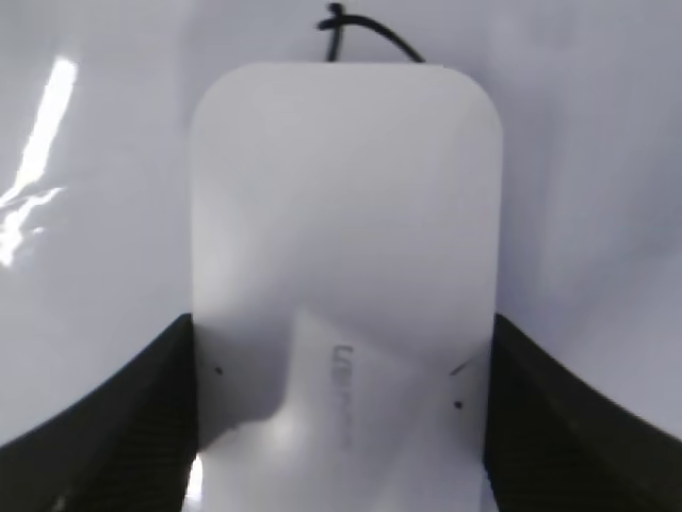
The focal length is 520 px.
which farther the spot at pixel (428, 178) vs the spot at pixel (421, 30): The spot at pixel (421, 30).
estimated 3D distance, the spot at pixel (114, 256) to the spot at pixel (421, 30): 0.098 m.
the spot at pixel (519, 225) depth value: 0.132 m.
closest between the spot at pixel (434, 424) and the spot at pixel (114, 256): The spot at pixel (434, 424).
measured distance the spot at pixel (428, 178) to the spot at pixel (228, 150): 0.039 m.
